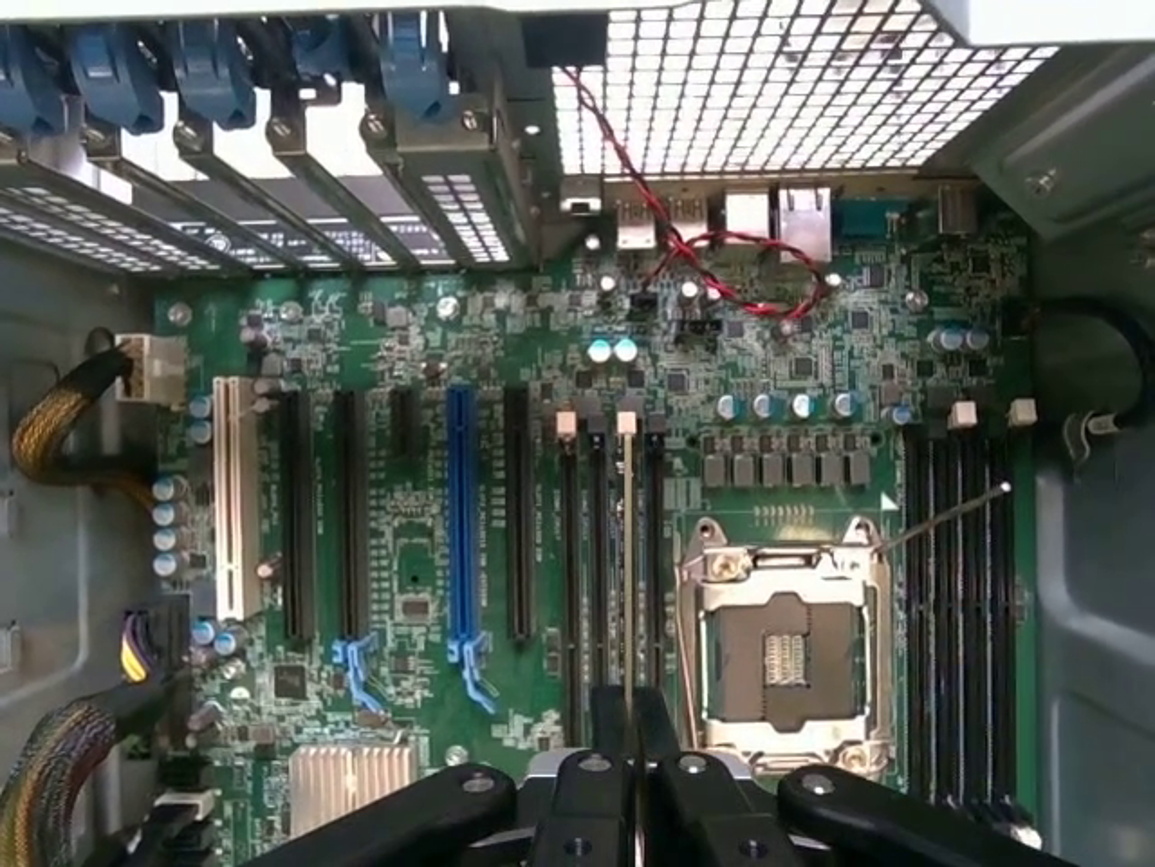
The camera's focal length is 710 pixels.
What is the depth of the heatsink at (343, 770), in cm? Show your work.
True size ≈ 4.5 cm
Edge pixels: (290, 795), (404, 742)
Size in pixels = √((404 − 290)² + (795 − 742)²) = 126 px
Depth = focal length × true size / size in pixels = 710 × 4.5 / 126 = 25.4 cm
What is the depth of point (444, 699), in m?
0.26
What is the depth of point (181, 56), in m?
0.14
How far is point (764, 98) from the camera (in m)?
0.16
